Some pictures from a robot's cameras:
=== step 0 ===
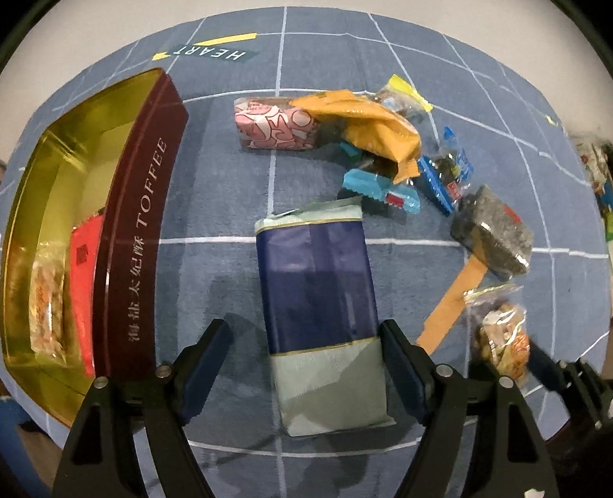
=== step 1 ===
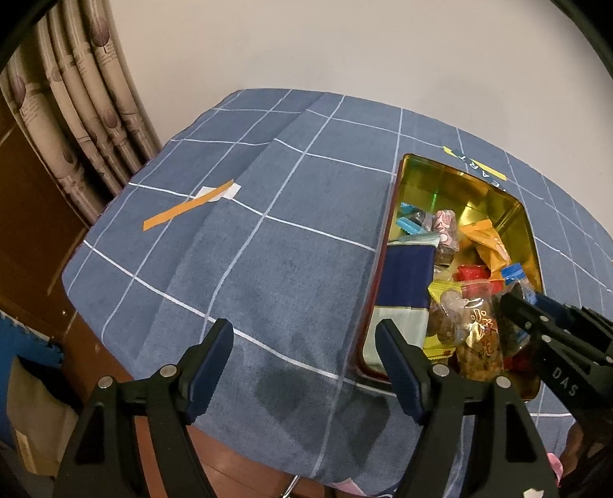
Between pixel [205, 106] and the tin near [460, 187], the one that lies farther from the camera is pixel [205, 106].
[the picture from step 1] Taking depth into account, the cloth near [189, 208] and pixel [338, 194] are 18.3 centimeters apart.
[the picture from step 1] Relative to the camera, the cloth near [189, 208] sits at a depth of 27.0 centimeters.
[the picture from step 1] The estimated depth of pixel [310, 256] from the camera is 22.6 centimeters.
